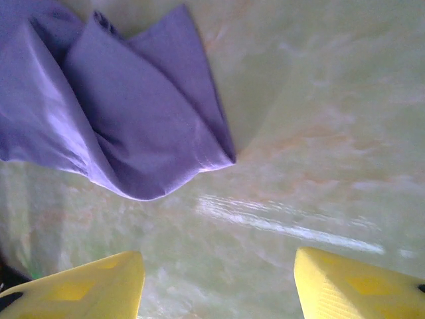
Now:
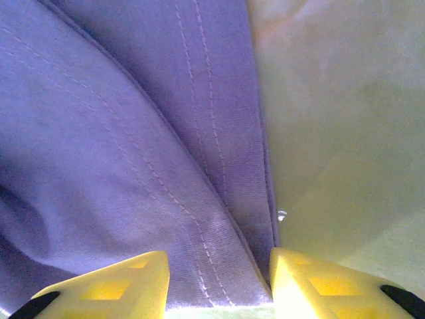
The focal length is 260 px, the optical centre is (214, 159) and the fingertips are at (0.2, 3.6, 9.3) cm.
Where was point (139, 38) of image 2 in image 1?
[163, 57]
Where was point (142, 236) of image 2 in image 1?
[169, 142]
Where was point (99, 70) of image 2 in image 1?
[149, 72]
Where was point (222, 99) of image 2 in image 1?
[195, 73]
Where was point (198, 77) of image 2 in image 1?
[185, 66]
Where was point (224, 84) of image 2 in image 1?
[195, 67]
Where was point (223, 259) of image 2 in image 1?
[204, 143]
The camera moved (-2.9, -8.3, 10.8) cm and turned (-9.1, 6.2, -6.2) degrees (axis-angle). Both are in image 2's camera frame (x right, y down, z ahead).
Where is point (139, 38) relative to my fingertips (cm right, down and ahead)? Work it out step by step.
Match in image 1: (163, 57)
Lens distortion: small
Corrected for the turn = (163, 57) rotated by (9.1, -6.2, 6.2) degrees = (143, -5)
Parallax in y = -5 - 38 = -43 px
Pixels from centre = -5 - 159 = -164 px
Depth = (focal length * move down - pixels from centre * move ahead) / parallax = (260 * (-8.3) - (-164) * 10.8) / (-43) = (-2158 - (-1771.2)) / (-43) = -386.8 / (-43) = 9.0 cm
Right of the camera = (x - centre x) * depth / focal length = (139 - 214) * 9.0 / 260 = -2.6 cm
Down from the camera = (y - centre y) * depth / focal length = (38 - 159) * 9.0 / 260 = -4.2 cm
Offset = (right, down, depth) - fingertips = (-2.6, -4.2, 9.0) - (0.2, 3.6, 9.3) = (-2.8, -7.8, -0.3) cm
Between the fingers? no
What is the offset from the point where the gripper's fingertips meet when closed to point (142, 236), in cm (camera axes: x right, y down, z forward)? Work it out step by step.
Match in image 1: (169, 142)
Lens distortion: small
Corrected for the turn = (169, 142) rotated by (9.1, -6.2, 6.2) degrees = (142, 92)
Parallax in y = 92 - 236 = -144 px
Pixels from centre = 92 - 159 = -67 px
Depth = (focal length * move down - pixels from centre * move ahead) / parallax = (260 * (-8.3) - (-67) * 10.8) / (-144) = (-2158 - (-723.6)) / (-144) = -1434.4 / (-144) = 10.0 cm
Right of the camera = (x - centre x) * depth / focal length = (142 - 214) * 10.0 / 260 = -2.8 cm
Down from the camera = (y - centre y) * depth / focal length = (236 - 159) * 10.0 / 260 = 3.0 cm
Offset = (right, down, depth) - fingertips = (-2.8, 3.0, 10.0) - (0.2, 3.6, 9.3) = (-3.0, -0.6, 0.7) cm
Between the fingers? maybe
